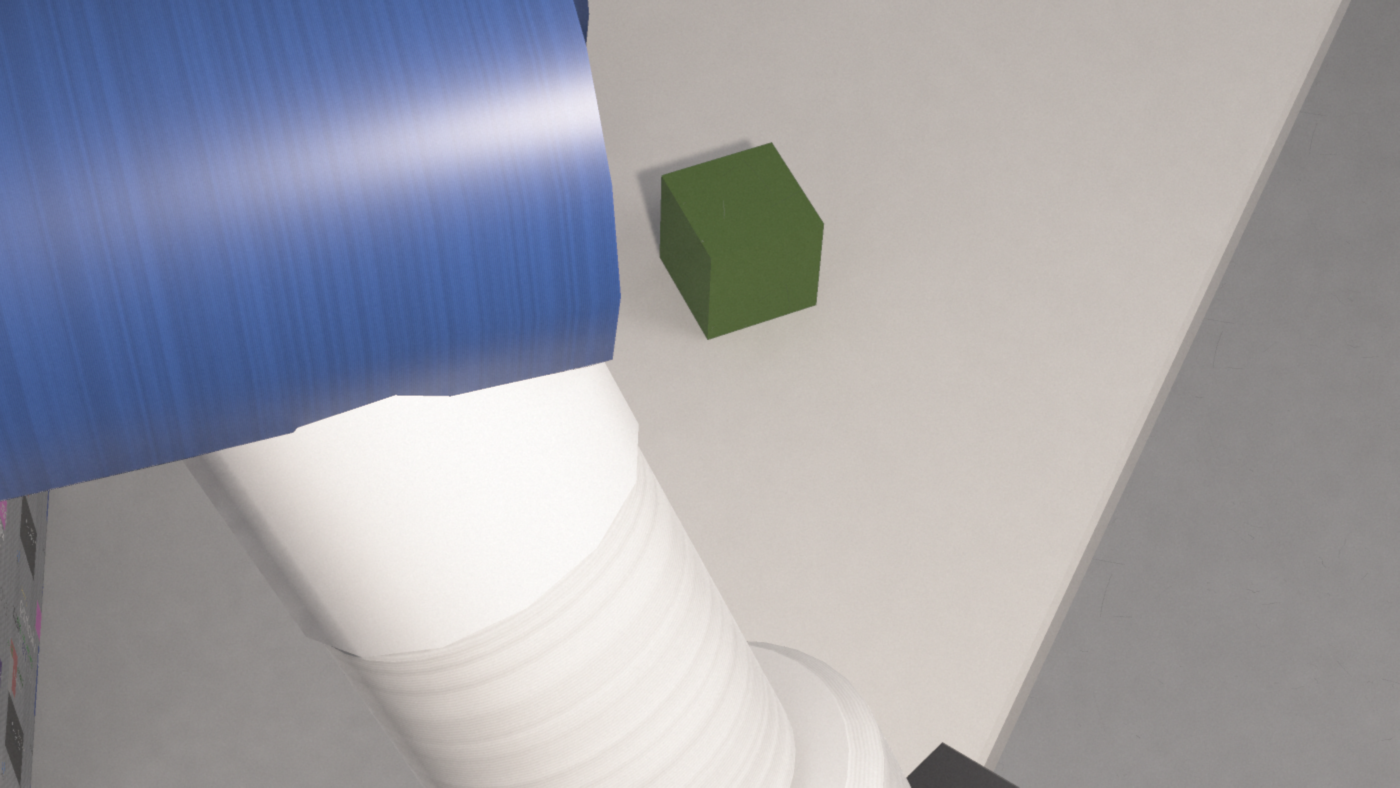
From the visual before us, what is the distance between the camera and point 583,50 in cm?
32.3

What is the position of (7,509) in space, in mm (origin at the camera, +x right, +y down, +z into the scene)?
(-176, 29, 643)

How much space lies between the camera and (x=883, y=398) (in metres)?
0.74

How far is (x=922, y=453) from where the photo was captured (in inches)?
28.59

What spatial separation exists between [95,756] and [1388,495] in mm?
1164

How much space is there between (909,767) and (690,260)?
169 mm

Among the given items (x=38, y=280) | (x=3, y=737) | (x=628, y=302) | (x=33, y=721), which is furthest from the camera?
(x=628, y=302)

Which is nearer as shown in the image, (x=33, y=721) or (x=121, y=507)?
(x=33, y=721)

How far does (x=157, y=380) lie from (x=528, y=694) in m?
0.09

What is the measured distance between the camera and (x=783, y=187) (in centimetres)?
74.1

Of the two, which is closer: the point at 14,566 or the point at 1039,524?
the point at 14,566

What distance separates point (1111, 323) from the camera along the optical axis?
75.9 centimetres

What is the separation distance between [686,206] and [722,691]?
1.142 feet

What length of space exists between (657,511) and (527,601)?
0.03m

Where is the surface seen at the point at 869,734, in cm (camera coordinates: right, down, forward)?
(2.9, 5.8, 43.1)

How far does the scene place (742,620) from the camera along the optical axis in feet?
2.26

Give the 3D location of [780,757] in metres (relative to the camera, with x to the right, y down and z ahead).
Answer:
(0.013, 0.060, 0.419)

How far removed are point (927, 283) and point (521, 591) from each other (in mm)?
416

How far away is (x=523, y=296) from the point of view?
33.4cm

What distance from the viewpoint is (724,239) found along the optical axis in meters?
0.73

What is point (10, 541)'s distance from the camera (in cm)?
64.4

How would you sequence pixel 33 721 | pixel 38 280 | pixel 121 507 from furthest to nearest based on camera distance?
pixel 121 507 > pixel 33 721 > pixel 38 280

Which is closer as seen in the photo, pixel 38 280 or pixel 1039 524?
pixel 38 280
